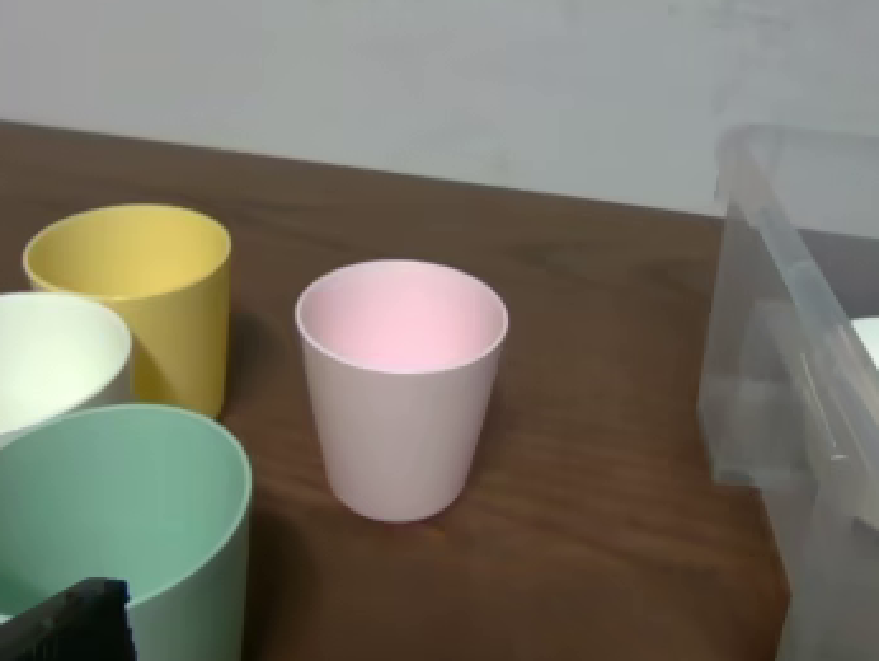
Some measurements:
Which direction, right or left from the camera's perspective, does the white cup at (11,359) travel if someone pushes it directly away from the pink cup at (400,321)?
left

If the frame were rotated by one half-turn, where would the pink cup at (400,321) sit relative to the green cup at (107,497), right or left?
left

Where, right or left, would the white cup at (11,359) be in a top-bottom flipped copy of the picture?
left

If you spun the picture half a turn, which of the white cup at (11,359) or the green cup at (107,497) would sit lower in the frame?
the white cup

